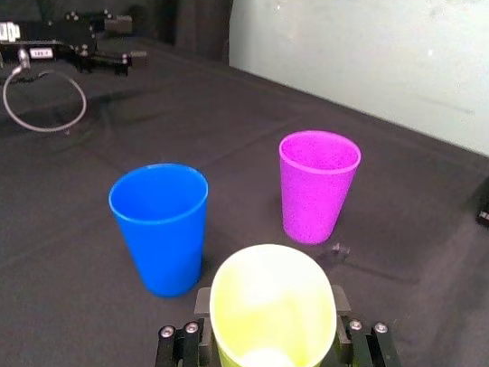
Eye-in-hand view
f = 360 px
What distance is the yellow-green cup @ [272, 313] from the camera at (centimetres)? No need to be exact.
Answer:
18 centimetres
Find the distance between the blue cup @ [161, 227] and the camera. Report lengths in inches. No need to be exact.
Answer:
8 inches
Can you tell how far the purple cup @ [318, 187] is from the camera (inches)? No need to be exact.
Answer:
10 inches
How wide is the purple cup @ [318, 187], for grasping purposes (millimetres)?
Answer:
54 millimetres
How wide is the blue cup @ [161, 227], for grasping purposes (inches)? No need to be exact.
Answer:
2 inches
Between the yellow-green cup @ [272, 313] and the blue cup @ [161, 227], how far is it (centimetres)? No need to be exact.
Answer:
8 centimetres
